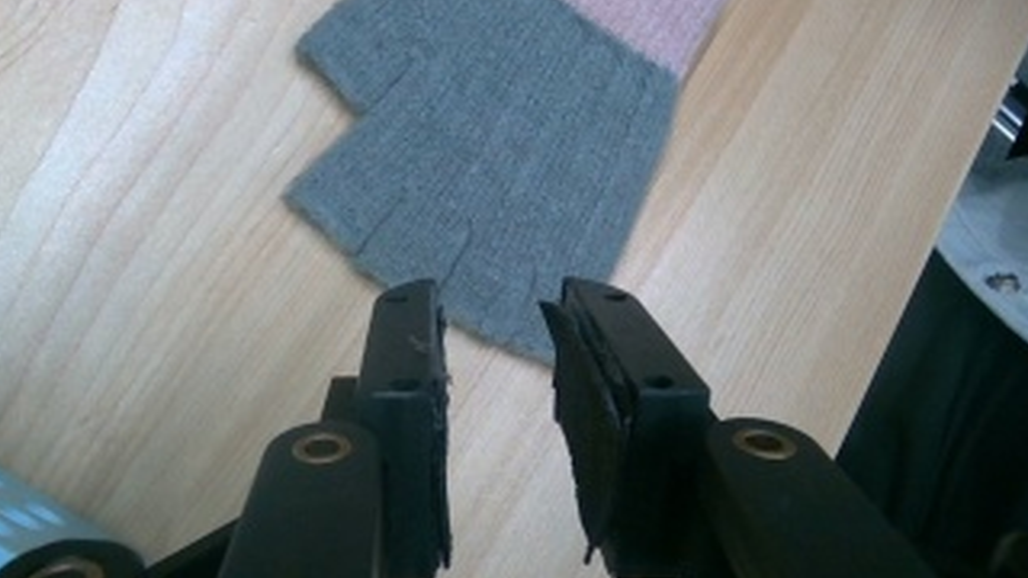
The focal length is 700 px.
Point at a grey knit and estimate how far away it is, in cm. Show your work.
Position in the image: (480, 184)
Opposite edges: (304, 48), (628, 225)
Size in pixels = √((628 − 304)² + (225 − 48)²) = 369 px
True size ≈ 10.7 cm
Depth = focal length × true size ÷ size in pixels = 700 × 10.7 ÷ 369 = 20.3 cm
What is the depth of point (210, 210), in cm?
18.7
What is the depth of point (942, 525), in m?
0.239
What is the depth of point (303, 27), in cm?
20.0
